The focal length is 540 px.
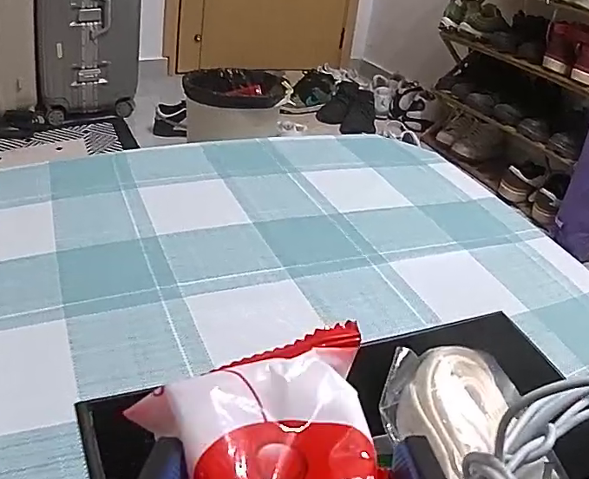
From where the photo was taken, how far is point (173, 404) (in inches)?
4.47

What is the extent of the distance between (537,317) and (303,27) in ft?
7.63

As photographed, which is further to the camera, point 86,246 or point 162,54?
point 162,54

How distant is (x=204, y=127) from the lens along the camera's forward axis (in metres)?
1.22

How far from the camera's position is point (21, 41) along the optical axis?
147.9cm

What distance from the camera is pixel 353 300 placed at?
333 mm

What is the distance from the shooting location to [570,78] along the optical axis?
1.28 meters

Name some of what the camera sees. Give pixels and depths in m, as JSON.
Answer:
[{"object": "teal checked cloth", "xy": [37, 273], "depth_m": 0.314}, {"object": "shoe rack", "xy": [548, 21], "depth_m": 1.398}, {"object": "open black box", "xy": [107, 429], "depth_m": 0.150}, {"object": "table stand suitcases", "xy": [88, 5], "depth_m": 1.503}]

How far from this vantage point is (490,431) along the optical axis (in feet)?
0.52

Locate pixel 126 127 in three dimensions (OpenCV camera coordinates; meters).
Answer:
(-0.554, -0.381, 1.688)

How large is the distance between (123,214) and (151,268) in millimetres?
76

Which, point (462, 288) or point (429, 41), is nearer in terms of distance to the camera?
point (462, 288)

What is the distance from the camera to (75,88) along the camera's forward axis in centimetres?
163.8

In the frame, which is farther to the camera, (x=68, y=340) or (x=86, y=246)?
(x=86, y=246)

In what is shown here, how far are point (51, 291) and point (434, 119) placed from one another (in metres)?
1.79

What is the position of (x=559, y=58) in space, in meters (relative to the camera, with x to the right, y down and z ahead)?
(0.728, -0.526, 1.301)

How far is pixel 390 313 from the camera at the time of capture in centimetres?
32.6

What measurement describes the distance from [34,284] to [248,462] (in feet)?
0.84
